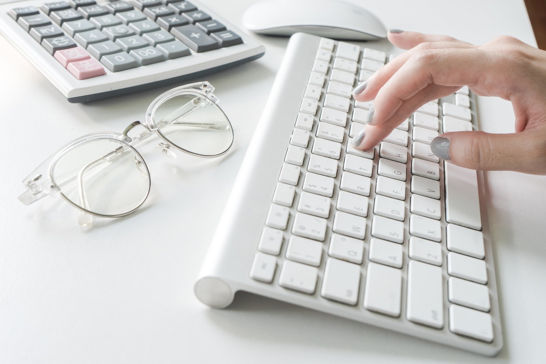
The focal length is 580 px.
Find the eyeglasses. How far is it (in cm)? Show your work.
Pixel: (118, 160)
Edge pixels: (23, 203), (220, 109)
Span in pixels = √((220 − 23)² + (203 − 109)²) = 218 px
Physical span ≈ 12.0 cm
Depth = focal length × physical span ÷ span in pixels = 580 × 12.0 ÷ 218 = 31.9 cm
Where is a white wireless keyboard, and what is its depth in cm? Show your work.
Pixel: (356, 210)
Edge pixels: (262, 114), (498, 350)
Span in pixels = √((498 − 262)² + (350 − 114)²) = 334 px
Physical span ≈ 16.3 cm
Depth = focal length × physical span ÷ span in pixels = 580 × 16.3 ÷ 334 = 28.3 cm
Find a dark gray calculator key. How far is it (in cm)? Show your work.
Pixel: (195, 38)
Edge pixels: (172, 28), (218, 48)
Span in pixels = √((218 − 172)² + (48 − 28)²) = 50 px
Physical span ≈ 3.4 cm
Depth = focal length × physical span ÷ span in pixels = 580 × 3.4 ÷ 50 = 39.4 cm
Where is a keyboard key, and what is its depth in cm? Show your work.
Pixel: (424, 294)
Edge pixels: (421, 262), (428, 326)
Span in pixels = √((428 − 421)² + (326 − 262)²) = 64 px
Physical span ≈ 2.9 cm
Depth = focal length × physical span ÷ span in pixels = 580 × 2.9 ÷ 64 = 26.3 cm
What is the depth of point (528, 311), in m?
0.273
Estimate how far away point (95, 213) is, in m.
0.292
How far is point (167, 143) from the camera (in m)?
0.335
